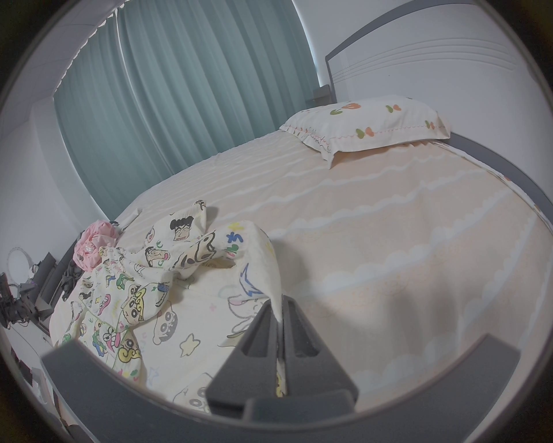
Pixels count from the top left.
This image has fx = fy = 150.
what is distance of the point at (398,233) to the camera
The point at (398,233) sits about 12.2 centimeters away.

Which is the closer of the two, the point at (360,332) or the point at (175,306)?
The point at (360,332), I think.

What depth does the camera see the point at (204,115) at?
Somewhere near 108.5 centimeters.

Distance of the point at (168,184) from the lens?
84.1 centimeters or so.

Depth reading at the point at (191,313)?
10.7 centimeters.

